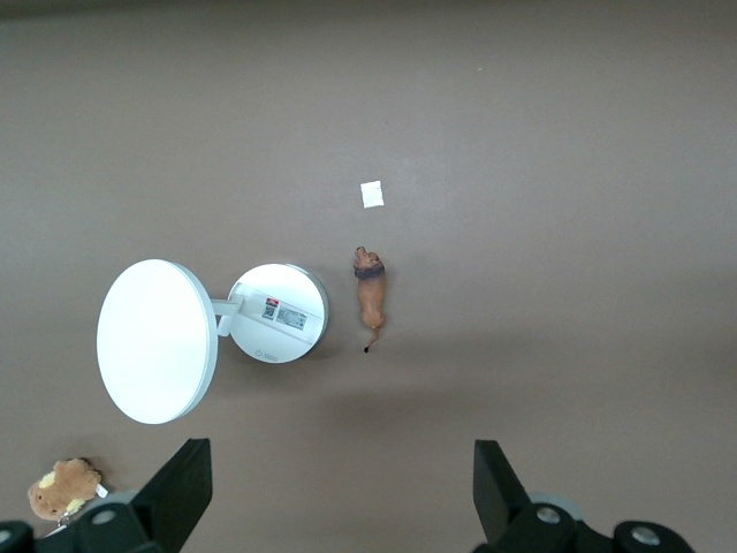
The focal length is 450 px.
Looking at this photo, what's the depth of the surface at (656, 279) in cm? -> 52.7 centimetres or so.
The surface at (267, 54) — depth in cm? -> It's 53.5 centimetres away.
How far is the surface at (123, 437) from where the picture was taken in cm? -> I'd say 57.7 centimetres.
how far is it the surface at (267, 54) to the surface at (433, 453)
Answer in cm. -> 52.8 centimetres
